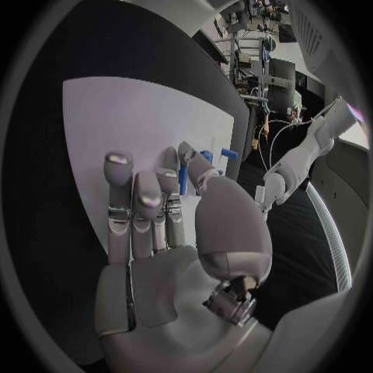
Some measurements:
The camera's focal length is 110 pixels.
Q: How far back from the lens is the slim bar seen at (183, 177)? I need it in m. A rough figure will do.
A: 0.15
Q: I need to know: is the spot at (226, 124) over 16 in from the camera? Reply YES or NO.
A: NO
